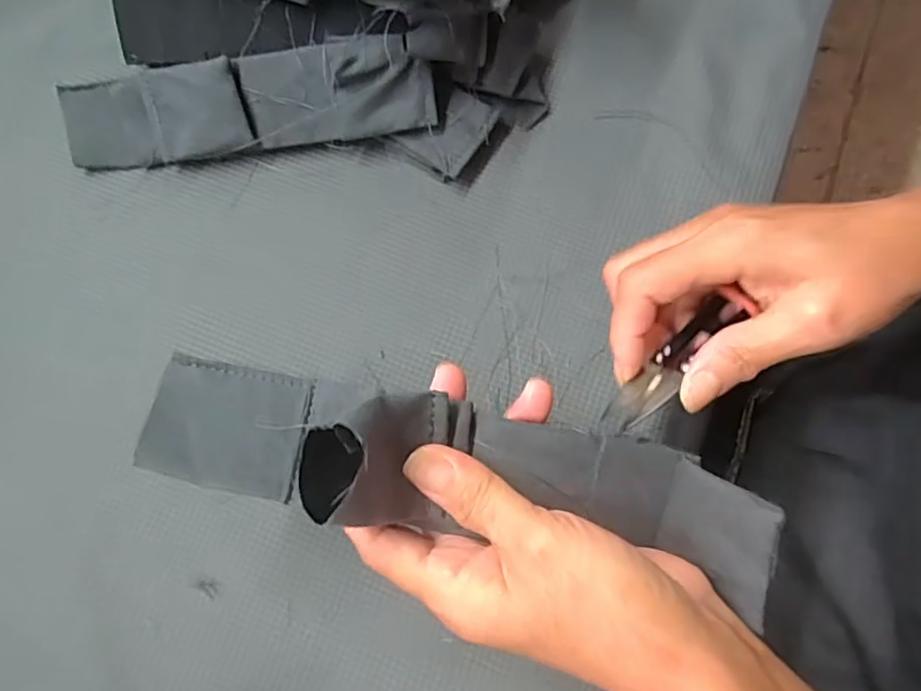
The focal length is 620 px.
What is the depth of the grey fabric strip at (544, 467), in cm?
20.8
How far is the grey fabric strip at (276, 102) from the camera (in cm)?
32.6
